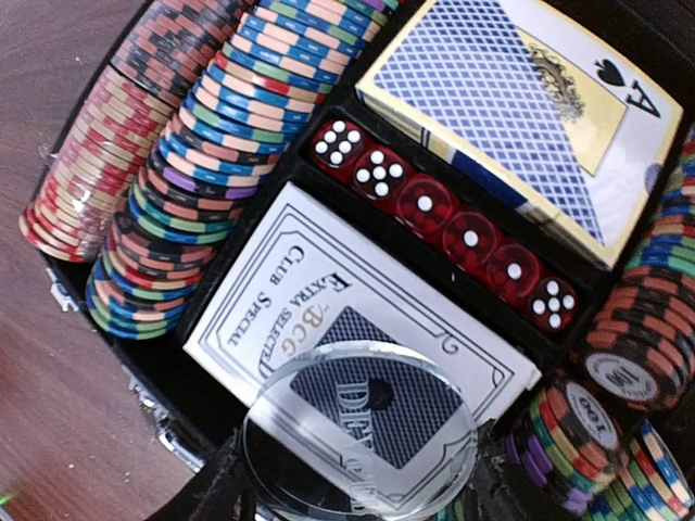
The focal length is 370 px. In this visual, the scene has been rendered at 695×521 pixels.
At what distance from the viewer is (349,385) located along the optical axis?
0.277 ft

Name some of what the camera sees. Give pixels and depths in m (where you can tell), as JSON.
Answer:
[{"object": "blue card deck", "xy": [521, 107], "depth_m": 0.090}, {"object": "clear round dealer button", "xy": [363, 434]}, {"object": "white card deck box", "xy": [315, 292], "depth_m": 0.101}]

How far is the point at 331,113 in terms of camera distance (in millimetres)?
106

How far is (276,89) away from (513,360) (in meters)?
0.099

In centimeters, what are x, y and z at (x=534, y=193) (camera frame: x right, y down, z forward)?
(4.9, -1.7, 9.0)

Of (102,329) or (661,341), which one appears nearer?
(661,341)

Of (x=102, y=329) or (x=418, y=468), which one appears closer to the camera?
(x=418, y=468)

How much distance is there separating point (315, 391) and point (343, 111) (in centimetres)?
8.0

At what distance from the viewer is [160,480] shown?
14.4 centimetres

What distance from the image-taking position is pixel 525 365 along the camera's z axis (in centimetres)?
9.1

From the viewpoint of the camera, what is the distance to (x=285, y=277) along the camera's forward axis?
103 mm

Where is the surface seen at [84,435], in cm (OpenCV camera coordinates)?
(-15.3, 10.1, 15.4)

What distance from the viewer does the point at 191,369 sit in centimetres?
11.0

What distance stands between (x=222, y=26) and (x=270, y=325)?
0.099 m

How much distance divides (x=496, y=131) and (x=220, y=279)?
0.092 m

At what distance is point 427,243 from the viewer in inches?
4.16

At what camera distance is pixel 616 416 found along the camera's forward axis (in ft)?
0.306
